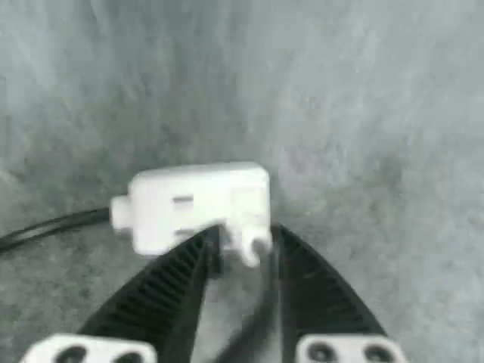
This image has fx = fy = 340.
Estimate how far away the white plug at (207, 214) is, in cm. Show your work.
Real size: about 6.2 cm
Edges: (110, 214), (270, 214)
Size in the image = 270 - 110 = 160 px
Depth = focal length * real size / size in the image = 340 * 6.2 / 160 = 13.2 cm
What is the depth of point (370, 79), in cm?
15.2
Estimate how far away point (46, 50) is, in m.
0.13
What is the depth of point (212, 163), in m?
0.14
